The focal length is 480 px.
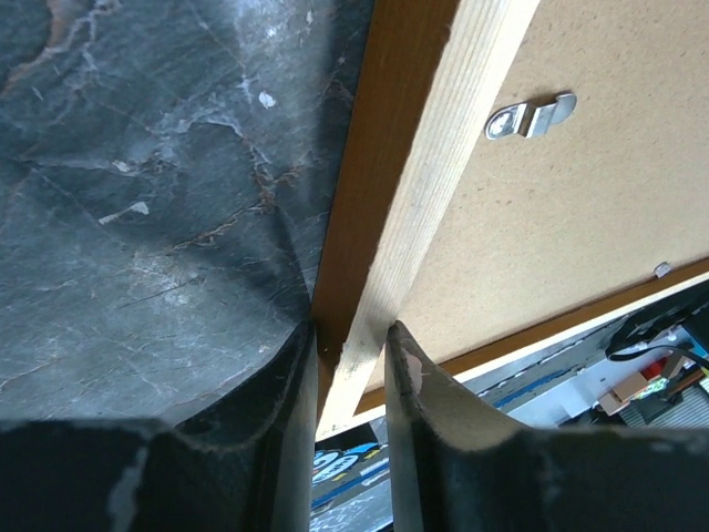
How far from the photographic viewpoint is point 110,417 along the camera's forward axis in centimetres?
14.3

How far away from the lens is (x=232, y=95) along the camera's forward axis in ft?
0.265

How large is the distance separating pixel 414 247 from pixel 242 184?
40 millimetres

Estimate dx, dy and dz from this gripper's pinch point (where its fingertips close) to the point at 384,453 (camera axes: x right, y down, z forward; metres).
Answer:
(0.024, 0.122, 0.210)

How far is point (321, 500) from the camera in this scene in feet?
1.230

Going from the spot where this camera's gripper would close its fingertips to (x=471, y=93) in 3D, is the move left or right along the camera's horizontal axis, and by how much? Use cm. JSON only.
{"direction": "right", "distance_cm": 2.1}

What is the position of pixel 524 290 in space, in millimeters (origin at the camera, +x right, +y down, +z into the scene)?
(72, 11, 201)

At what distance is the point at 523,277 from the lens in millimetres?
189

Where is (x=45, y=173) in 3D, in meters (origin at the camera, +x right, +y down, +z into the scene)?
(-0.049, -0.015, 0.076)

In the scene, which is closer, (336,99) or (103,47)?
(103,47)

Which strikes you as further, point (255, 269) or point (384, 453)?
point (384, 453)

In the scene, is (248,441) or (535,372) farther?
(535,372)

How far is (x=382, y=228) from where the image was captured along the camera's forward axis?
101mm

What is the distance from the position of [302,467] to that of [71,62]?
77mm

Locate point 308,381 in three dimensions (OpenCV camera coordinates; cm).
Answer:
(-1.0, 2.6, 10.6)

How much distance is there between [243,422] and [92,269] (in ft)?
0.161

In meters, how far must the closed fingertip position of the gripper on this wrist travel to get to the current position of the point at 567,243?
0.093

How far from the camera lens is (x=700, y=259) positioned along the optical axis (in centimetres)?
31.2

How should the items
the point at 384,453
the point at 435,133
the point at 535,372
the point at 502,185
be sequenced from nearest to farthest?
the point at 435,133
the point at 502,185
the point at 384,453
the point at 535,372

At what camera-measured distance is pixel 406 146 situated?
3.42 inches

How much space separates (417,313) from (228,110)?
0.109 m

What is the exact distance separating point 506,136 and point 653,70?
4.3cm

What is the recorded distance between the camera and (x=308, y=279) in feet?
0.443

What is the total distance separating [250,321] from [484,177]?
7.6 cm

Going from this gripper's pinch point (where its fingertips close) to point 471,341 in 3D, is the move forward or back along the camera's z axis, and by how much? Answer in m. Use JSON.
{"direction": "forward", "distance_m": 0.072}

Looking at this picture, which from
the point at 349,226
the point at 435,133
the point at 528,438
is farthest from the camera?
the point at 349,226

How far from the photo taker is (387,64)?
8.3 cm
